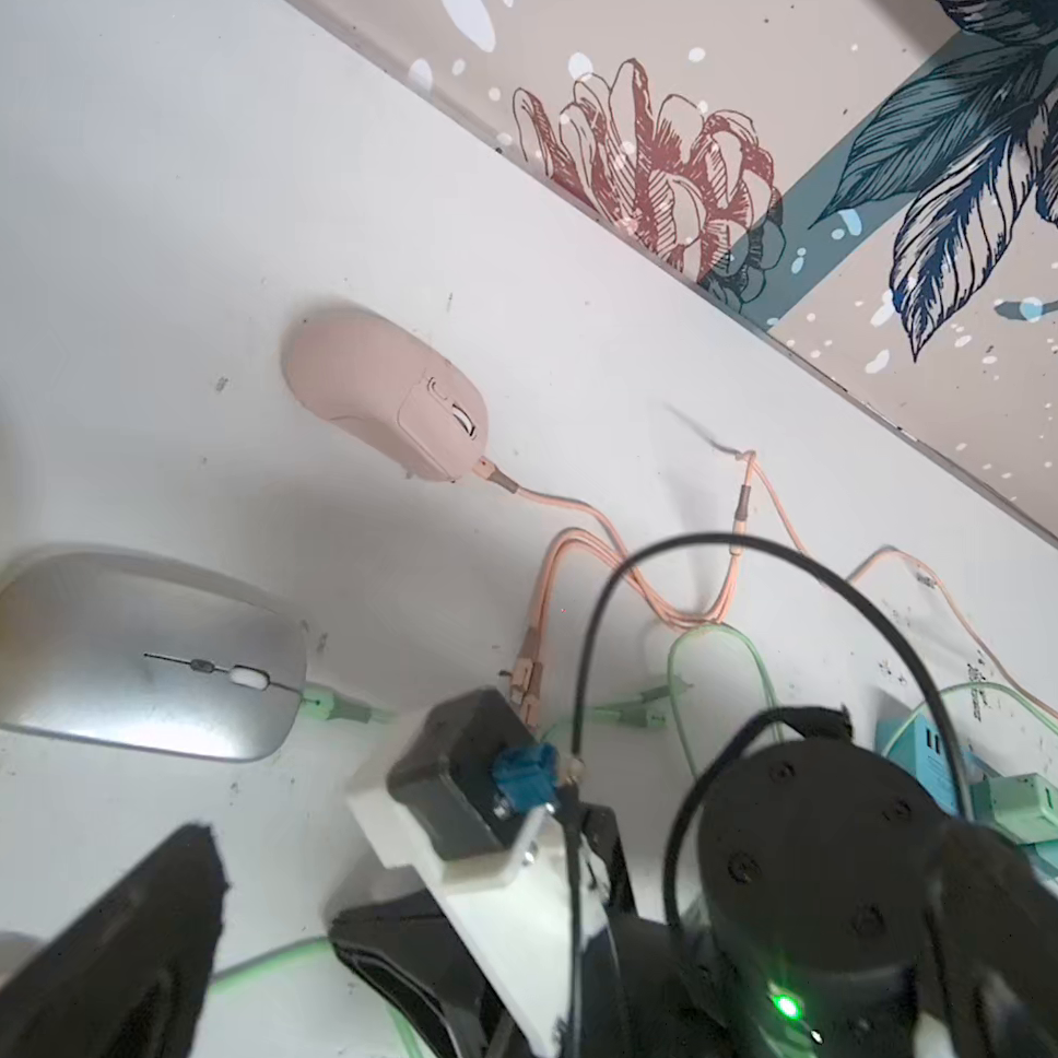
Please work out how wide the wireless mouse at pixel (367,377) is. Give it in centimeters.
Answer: Something like 5.4 cm.
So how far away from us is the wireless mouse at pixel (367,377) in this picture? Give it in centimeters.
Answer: Estimated at 36.0 cm.
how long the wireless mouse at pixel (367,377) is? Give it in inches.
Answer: It measures roughly 4.3 in.
